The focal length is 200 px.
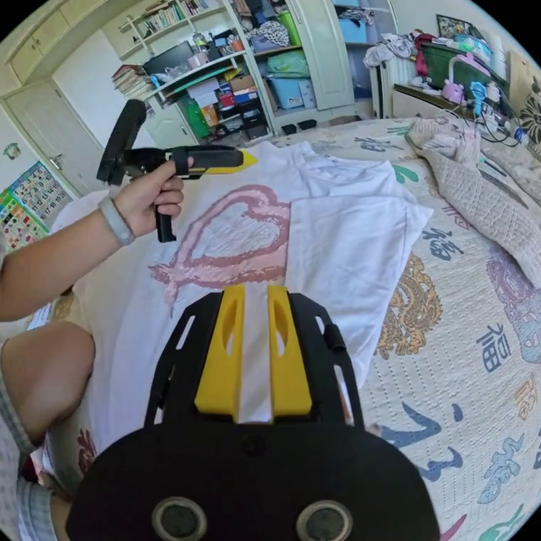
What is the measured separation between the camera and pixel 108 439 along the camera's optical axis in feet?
0.563

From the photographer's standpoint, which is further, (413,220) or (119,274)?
(119,274)

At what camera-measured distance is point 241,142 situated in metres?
1.891

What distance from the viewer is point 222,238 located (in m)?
0.331

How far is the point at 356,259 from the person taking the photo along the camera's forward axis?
0.248 metres

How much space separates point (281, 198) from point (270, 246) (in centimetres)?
11.7

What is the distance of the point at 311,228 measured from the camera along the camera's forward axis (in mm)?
300

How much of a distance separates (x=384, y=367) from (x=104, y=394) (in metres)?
0.412

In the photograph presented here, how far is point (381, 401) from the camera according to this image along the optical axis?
0.151 metres

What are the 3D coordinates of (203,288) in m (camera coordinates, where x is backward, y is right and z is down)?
(-0.275, -0.097, 0.025)

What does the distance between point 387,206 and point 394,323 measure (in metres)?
0.199

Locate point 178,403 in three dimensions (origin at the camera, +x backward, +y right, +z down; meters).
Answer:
(-0.051, -0.030, 0.043)

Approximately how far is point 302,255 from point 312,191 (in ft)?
0.498

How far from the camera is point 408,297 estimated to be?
0.204m

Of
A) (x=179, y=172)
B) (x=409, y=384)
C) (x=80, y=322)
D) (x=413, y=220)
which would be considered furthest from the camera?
(x=80, y=322)

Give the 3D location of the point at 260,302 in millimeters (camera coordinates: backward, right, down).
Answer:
(-244, -13, 40)

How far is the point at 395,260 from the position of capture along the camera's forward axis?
23.2cm

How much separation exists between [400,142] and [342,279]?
48.0 centimetres

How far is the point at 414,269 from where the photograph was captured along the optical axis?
22.3cm

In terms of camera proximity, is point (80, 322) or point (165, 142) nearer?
point (80, 322)

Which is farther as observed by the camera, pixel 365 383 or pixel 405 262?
pixel 405 262

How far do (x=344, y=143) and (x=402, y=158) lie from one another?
15.7 cm

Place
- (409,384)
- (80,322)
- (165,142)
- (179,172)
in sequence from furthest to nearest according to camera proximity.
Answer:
(165,142) > (80,322) > (179,172) > (409,384)
